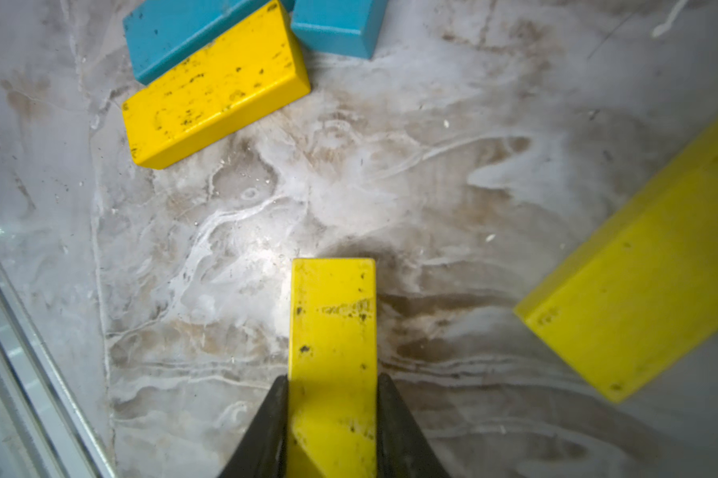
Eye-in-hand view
fingertips to the short yellow plank at pixel x=627, y=306: Right: 3.0 in, up: 1.7 in, back: 0.3 in.
the yellow block at pixel x=244, y=77 depth value: 4.1 in.
planar TCP move to the yellow block at pixel x=244, y=77: Left: 1.4 in, up: 3.7 in.
